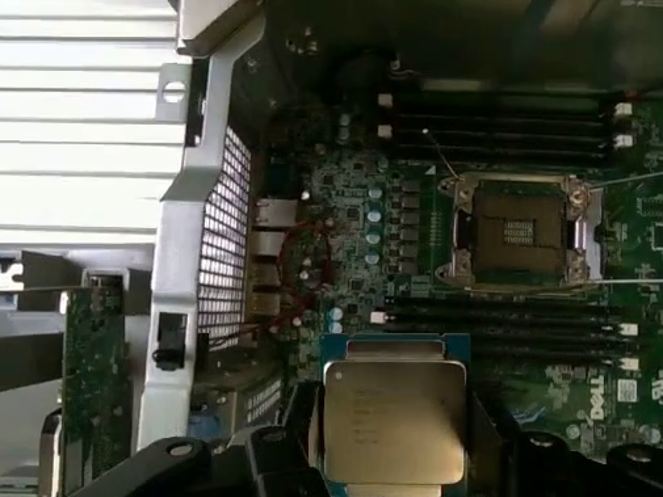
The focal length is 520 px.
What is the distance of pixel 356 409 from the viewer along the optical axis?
5.34 inches

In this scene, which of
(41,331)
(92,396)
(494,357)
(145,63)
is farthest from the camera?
(145,63)

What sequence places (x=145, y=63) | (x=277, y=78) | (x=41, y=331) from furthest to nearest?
(x=145, y=63)
(x=41, y=331)
(x=277, y=78)

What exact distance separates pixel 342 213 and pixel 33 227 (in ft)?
0.715

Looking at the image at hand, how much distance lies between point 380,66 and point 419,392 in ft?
0.772

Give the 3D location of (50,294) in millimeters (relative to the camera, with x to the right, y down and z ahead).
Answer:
(-186, 31, 349)

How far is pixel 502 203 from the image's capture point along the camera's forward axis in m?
0.326

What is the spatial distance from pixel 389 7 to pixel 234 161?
0.109 meters

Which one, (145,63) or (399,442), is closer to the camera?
(399,442)

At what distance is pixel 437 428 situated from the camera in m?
0.133

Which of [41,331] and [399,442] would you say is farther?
[41,331]

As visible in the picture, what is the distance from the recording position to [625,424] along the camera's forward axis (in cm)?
30.7

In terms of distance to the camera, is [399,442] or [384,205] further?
[384,205]

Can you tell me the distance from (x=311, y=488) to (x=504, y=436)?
4.8 cm

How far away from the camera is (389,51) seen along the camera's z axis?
30.2 centimetres

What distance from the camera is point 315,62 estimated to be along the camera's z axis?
12.21 inches

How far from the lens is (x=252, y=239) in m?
0.311

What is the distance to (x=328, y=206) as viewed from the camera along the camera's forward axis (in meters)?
0.340

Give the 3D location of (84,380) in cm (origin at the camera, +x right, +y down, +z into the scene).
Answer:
(-13.5, 7.3, 28.7)

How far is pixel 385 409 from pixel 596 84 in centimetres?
28.0

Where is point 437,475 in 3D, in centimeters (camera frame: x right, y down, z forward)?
(2.8, 5.9, 13.2)

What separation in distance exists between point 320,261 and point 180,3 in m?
0.177

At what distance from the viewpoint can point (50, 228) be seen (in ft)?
1.208
